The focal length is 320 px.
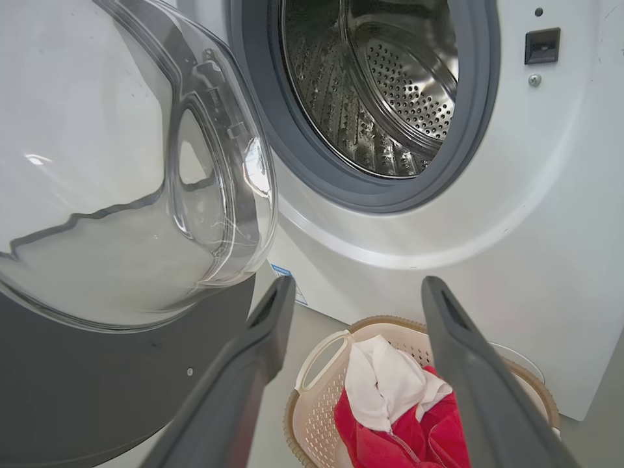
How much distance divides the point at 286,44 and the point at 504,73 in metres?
0.328

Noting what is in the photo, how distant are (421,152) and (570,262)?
0.457 meters

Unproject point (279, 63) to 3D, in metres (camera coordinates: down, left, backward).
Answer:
(-0.250, 0.046, -0.470)

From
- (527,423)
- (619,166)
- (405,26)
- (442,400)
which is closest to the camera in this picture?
(527,423)

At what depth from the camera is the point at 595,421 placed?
38.8cm

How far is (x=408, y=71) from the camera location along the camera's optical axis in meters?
0.628

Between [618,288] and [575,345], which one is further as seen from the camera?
[575,345]

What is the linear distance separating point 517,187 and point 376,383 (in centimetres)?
29.7

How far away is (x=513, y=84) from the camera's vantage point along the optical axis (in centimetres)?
23.9

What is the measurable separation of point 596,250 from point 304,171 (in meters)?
0.372

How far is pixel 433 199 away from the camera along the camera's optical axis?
0.360m

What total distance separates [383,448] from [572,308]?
264 millimetres

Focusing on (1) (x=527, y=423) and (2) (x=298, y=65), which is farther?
(2) (x=298, y=65)

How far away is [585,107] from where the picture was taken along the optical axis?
203 mm

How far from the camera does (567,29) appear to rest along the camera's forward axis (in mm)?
196

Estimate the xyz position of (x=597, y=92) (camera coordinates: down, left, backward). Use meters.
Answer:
(-0.097, -0.194, -0.192)

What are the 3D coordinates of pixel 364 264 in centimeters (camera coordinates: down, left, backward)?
(4.8, -8.3, -49.1)

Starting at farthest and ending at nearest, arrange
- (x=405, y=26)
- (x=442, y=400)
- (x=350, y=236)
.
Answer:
(x=405, y=26) → (x=350, y=236) → (x=442, y=400)

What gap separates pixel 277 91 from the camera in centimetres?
48.4

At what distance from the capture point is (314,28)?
580mm

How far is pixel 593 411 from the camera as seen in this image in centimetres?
39.7

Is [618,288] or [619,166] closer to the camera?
[619,166]

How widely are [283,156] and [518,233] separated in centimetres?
34.2
